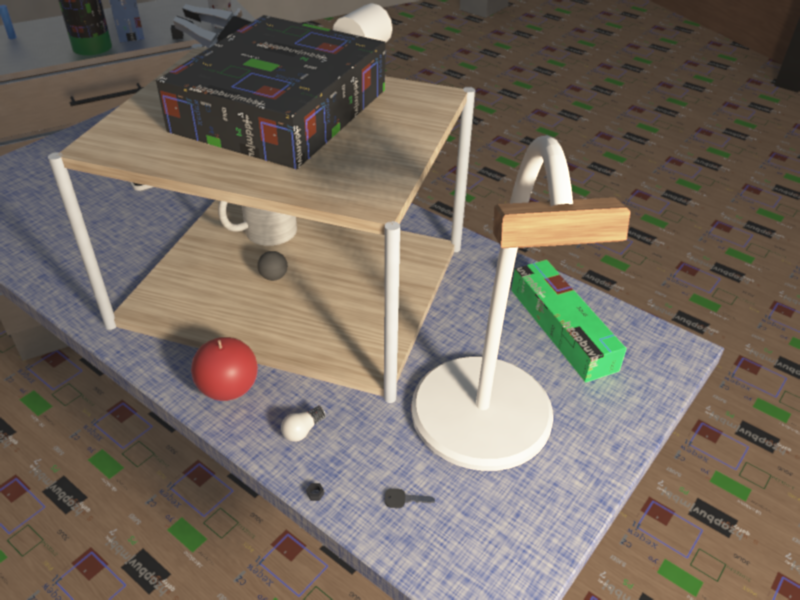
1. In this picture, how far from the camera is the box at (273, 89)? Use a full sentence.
The camera is separated from the box at (273, 89) by 0.772 m.
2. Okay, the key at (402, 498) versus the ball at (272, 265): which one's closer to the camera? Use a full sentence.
Between the key at (402, 498) and the ball at (272, 265), the one that comes first in depth is the key.
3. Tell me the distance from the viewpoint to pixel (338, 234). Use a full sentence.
From the lens, pixel (338, 234) is about 1.079 m away.
